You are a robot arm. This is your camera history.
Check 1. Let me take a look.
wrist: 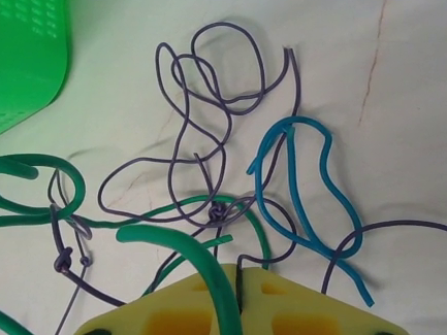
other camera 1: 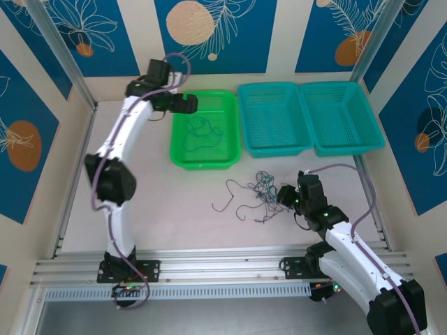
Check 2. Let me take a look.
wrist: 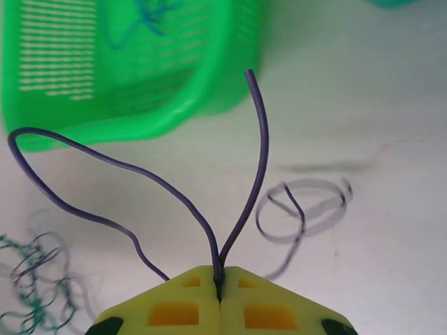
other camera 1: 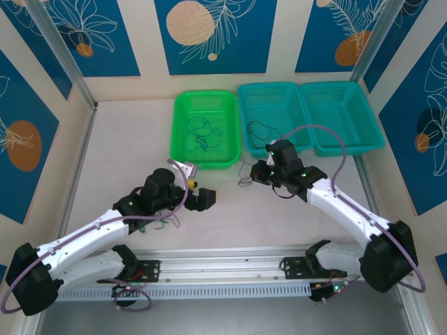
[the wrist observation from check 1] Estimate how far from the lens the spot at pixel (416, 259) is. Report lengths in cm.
14.8

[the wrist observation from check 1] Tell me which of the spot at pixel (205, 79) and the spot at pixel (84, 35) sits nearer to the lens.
spot at pixel (205, 79)

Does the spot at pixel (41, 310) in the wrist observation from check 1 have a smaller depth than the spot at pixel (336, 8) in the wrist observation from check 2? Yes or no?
no

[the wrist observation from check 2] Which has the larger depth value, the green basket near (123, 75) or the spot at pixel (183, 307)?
green basket near (123, 75)

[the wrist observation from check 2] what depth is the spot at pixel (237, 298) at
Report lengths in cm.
7.1

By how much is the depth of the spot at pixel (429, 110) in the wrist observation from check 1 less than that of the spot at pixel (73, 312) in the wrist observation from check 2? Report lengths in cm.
22.6

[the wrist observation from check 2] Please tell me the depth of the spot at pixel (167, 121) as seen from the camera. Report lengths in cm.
17.5

